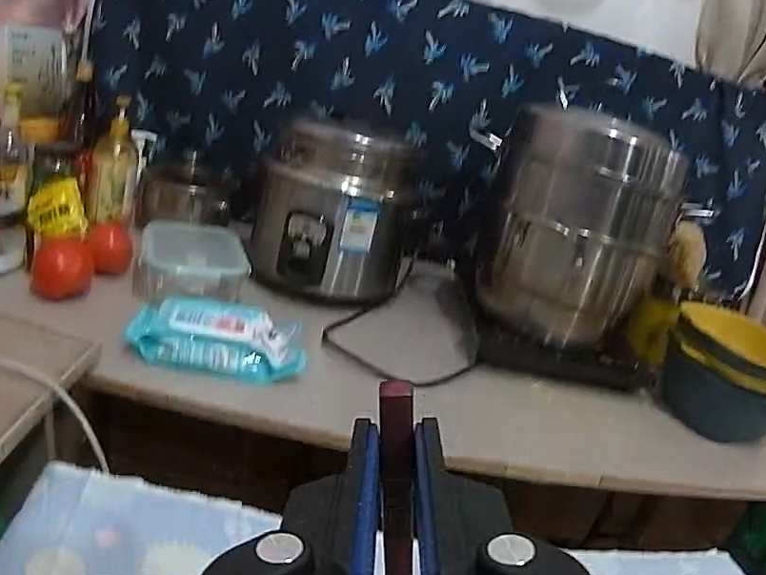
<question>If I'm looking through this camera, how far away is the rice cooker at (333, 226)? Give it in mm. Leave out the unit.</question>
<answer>819</answer>
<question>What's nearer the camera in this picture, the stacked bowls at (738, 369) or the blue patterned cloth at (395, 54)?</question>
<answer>stacked bowls</answer>
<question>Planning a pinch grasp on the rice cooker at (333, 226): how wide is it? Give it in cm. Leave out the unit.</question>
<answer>21.9</answer>
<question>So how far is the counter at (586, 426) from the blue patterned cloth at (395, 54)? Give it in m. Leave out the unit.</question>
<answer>0.719</answer>
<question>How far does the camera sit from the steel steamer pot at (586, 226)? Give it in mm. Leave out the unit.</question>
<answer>753</answer>
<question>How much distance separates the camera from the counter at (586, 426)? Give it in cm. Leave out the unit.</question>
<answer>70.8</answer>
